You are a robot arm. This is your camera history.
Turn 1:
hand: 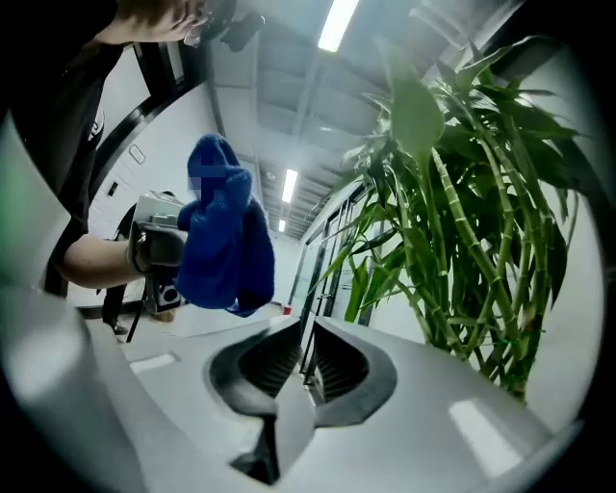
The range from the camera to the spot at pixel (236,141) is 199cm.
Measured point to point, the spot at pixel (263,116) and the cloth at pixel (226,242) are 275cm apart.
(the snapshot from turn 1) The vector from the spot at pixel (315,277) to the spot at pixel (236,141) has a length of 277cm.
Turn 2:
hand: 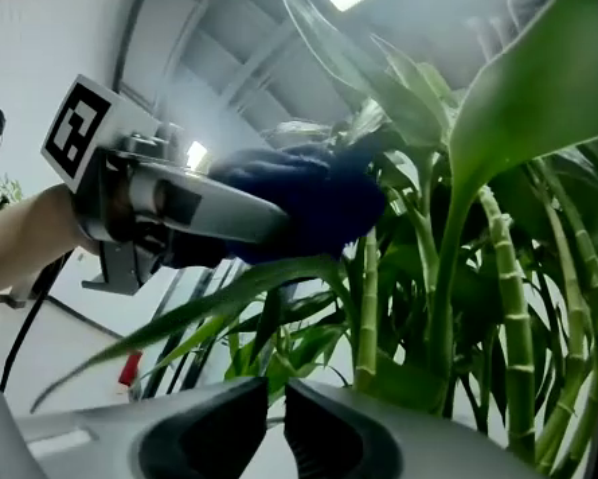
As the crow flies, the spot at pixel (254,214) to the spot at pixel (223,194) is 2cm.
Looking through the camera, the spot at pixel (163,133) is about 14cm away.
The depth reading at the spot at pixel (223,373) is 104cm.
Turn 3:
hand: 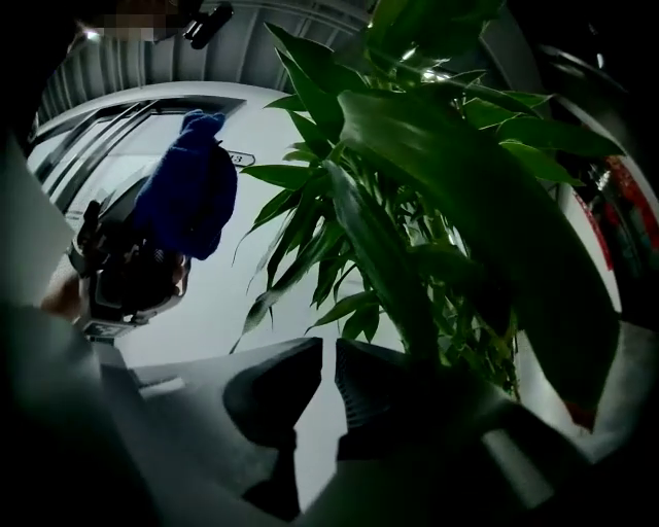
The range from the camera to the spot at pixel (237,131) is 65cm.
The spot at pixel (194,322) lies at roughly 33cm from the camera.
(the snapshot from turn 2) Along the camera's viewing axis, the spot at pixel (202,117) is 222cm out.
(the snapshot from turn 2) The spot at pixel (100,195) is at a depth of 8cm.
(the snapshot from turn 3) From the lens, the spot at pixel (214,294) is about 38cm away.
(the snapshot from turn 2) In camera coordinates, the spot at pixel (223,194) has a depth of 11cm.
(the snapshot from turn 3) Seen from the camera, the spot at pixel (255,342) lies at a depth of 38cm.
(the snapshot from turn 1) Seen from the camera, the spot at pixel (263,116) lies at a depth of 179cm.
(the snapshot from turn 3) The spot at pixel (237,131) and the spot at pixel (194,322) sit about 98cm from each other.
